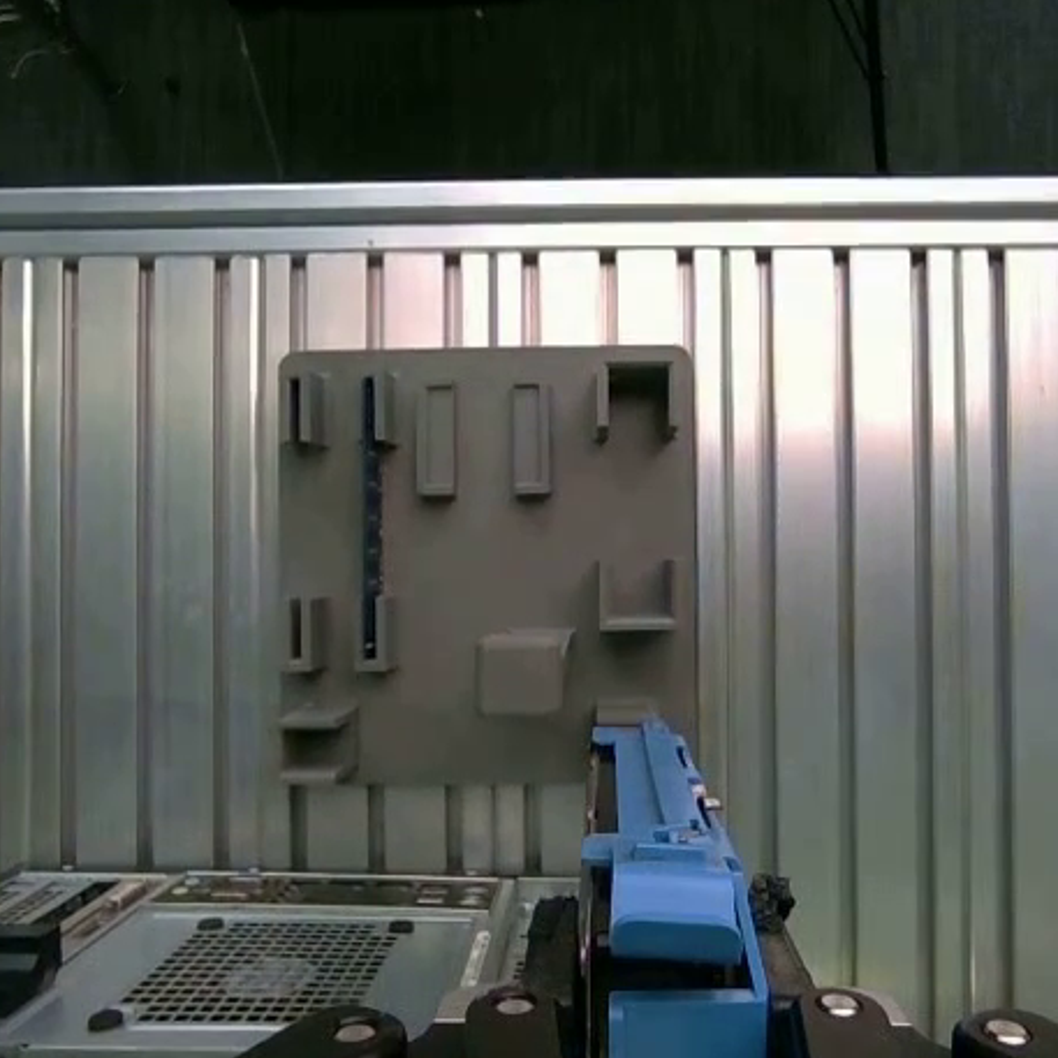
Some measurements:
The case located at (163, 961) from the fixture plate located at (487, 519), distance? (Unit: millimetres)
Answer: 231 mm.
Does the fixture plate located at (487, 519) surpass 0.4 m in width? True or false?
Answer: False.
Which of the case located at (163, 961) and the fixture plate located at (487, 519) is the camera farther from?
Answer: The fixture plate.
